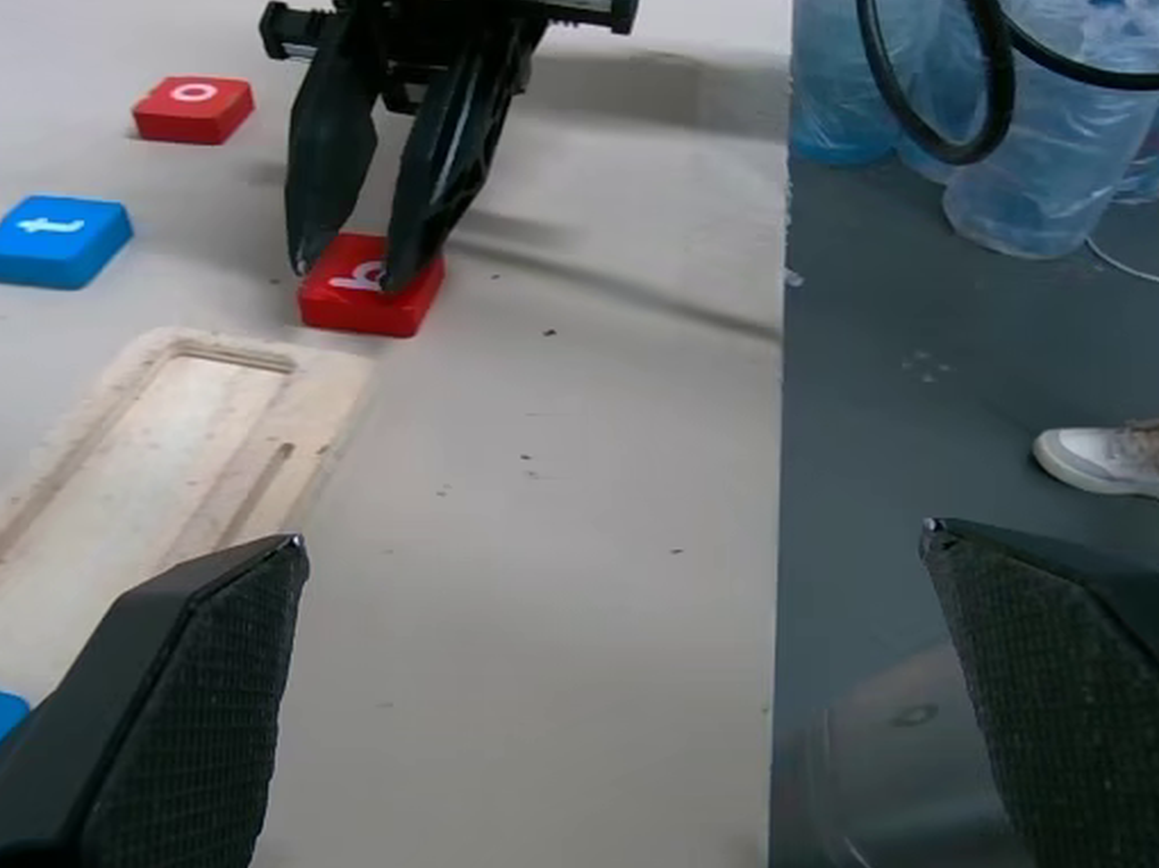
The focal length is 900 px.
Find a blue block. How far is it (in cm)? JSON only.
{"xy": [55, 241], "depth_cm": 23.2}
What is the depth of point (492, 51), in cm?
22.5
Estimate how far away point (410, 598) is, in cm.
16.5
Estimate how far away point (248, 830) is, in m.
0.083
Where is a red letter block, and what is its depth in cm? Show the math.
Pixel: (187, 110)
Edges: (135, 111), (251, 111)
Size in pixels = 251 - 135 = 116 px
Actual size ≈ 3.6 cm
Depth = focal length · actual size / size in pixels = 900 · 3.6 / 116 = 27.9 cm
